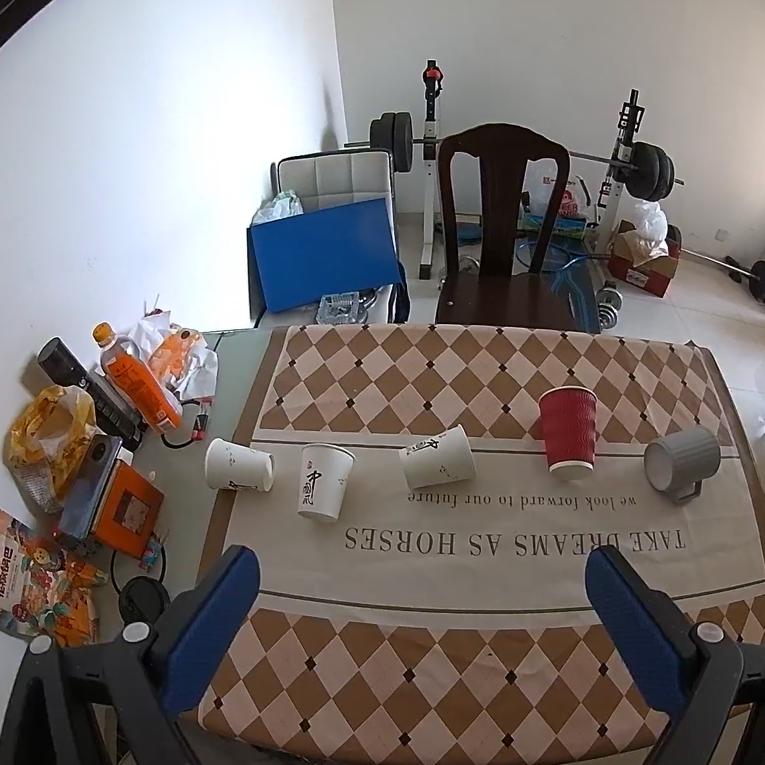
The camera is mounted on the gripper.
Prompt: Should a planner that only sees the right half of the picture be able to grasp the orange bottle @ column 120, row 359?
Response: no

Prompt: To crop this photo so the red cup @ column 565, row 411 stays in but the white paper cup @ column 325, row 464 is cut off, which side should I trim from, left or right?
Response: left

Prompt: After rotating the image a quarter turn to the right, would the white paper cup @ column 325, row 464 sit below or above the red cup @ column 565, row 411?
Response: above

